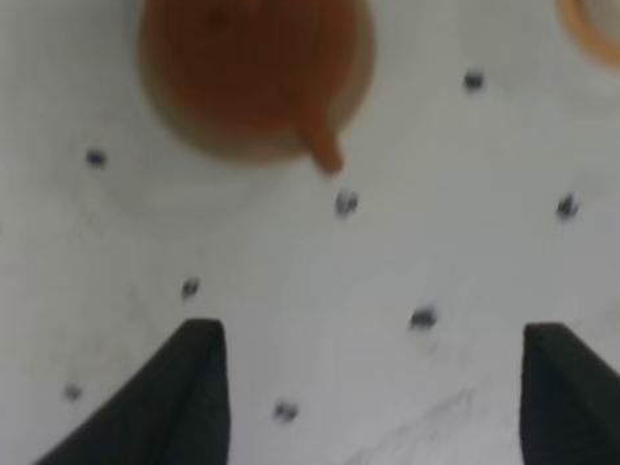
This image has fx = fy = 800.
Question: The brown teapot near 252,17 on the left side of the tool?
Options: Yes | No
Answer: Yes

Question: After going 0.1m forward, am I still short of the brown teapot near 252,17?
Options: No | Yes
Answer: Yes

